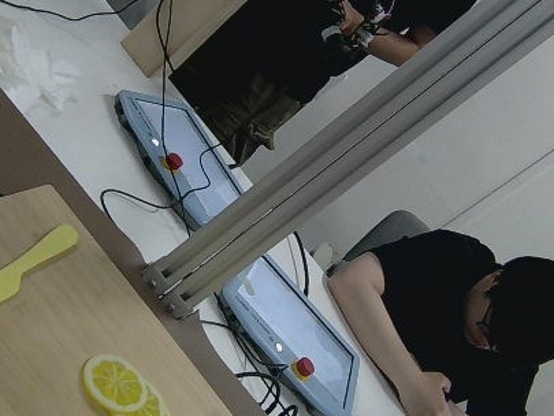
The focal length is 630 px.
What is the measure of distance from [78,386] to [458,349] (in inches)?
42.13

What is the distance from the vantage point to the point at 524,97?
7.672 ft

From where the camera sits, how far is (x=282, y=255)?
127.7cm

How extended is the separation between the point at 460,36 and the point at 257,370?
573 mm

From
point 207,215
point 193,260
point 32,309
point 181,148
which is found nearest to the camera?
point 32,309

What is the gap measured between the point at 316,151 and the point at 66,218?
0.836ft

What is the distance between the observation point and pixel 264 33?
1.558 m

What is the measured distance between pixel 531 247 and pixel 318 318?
161.4cm

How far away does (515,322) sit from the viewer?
1256 mm

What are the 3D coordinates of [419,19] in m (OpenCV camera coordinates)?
(0.364, -0.482, 1.606)

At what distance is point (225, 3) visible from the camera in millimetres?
1248

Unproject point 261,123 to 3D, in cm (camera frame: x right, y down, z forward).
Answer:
(-4.1, -22.8, 171.1)

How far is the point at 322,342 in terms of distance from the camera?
43.84 inches

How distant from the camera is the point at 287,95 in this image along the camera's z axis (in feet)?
5.456

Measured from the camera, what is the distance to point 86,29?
1.225 m

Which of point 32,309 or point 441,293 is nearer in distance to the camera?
point 32,309

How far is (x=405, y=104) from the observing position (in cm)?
57.5

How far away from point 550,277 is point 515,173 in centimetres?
124.1

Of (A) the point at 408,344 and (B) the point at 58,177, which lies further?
(A) the point at 408,344

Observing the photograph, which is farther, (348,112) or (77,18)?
(77,18)

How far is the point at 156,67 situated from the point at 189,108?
0.112m

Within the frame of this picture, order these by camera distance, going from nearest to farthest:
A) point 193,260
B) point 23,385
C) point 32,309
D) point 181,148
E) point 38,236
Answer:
point 23,385 → point 32,309 → point 38,236 → point 193,260 → point 181,148

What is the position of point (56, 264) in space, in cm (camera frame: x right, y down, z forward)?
(-19.9, 5.1, 57.9)
